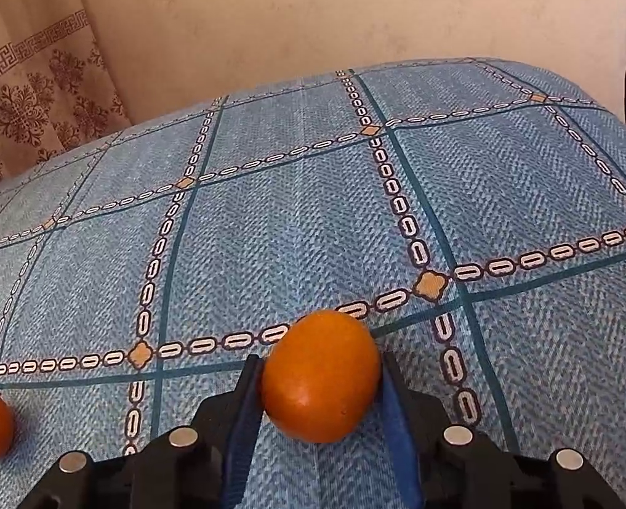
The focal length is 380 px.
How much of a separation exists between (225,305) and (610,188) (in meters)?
0.205

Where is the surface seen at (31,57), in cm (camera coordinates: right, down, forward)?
(-66.1, -46.9, 61.5)

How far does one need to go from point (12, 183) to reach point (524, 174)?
52.6 centimetres

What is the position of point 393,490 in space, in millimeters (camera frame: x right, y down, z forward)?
(24, 72, 98)

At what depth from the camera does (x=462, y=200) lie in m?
0.165

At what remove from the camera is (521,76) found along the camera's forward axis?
0.257 metres

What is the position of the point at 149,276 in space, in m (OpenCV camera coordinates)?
(-0.085, 0.011, 0.185)

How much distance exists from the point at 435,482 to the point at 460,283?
85 millimetres

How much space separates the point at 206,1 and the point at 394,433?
0.975 meters

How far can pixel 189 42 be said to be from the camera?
2.692 ft

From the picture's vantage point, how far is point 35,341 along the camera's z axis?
0.169 meters

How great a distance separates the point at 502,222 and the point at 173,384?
156 millimetres

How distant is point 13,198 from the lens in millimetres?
319

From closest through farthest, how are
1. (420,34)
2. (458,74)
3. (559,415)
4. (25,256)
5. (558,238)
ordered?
(559,415) → (558,238) → (25,256) → (458,74) → (420,34)

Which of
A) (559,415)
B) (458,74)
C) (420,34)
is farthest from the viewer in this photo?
(420,34)

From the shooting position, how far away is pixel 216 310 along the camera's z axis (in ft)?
0.532

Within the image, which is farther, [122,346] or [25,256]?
[25,256]

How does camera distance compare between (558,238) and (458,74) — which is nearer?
(558,238)

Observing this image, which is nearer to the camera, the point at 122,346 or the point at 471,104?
the point at 122,346

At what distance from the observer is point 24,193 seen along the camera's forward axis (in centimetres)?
31.7

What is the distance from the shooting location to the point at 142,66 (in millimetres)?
854

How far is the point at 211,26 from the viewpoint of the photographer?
0.795 m
